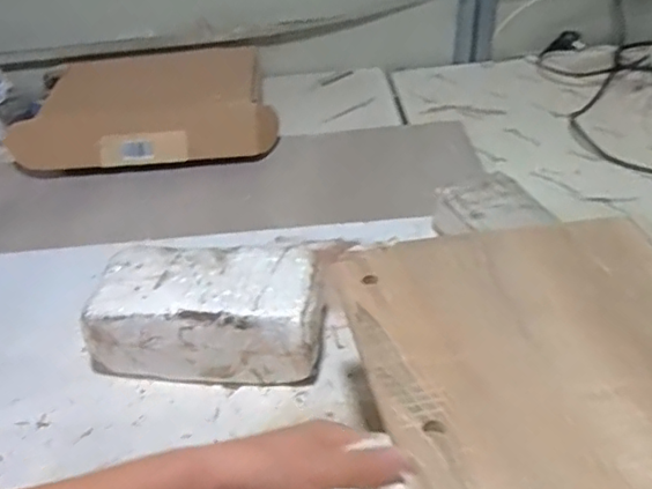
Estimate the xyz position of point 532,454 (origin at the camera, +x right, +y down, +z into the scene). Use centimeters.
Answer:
(12.4, 12.9, 39.5)

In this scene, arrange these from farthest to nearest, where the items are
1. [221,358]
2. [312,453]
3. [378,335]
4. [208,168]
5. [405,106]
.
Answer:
[405,106], [208,168], [221,358], [378,335], [312,453]

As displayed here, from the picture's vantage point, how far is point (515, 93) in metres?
1.256

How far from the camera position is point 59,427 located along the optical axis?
2.155 feet

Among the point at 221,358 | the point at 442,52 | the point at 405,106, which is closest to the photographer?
the point at 221,358

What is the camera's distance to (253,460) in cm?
37.0

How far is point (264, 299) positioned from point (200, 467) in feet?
0.977

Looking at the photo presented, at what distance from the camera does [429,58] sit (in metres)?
1.378

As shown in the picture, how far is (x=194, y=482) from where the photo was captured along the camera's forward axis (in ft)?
1.154

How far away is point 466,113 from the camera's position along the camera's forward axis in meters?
1.202

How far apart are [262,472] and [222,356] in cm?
29.5

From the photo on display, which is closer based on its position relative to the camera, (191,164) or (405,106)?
(191,164)

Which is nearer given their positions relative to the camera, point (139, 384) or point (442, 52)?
point (139, 384)

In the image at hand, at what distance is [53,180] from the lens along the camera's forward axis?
1084 millimetres

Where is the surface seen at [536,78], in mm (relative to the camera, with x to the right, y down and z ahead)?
(391, -308, 1289)

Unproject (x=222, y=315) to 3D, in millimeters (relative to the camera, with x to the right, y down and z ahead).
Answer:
(-105, 71, 635)

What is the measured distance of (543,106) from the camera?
1201 mm

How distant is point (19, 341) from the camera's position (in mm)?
764

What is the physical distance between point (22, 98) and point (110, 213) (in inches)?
16.48

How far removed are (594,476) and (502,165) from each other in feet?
2.405

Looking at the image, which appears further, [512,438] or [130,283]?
[130,283]

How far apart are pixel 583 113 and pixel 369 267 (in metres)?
0.769

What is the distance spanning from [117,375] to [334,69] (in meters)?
0.885
